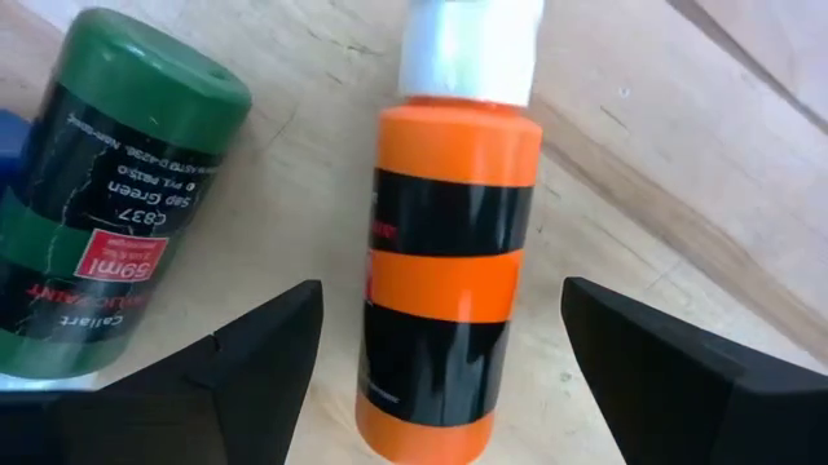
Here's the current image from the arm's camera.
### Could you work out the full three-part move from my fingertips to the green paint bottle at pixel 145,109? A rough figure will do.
Move 6 centimeters left, 5 centimeters up and 2 centimeters back.

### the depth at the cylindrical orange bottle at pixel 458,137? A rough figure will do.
The cylindrical orange bottle at pixel 458,137 sits about 8 centimeters away.

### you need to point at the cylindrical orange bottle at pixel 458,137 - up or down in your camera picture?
Up, in the image.

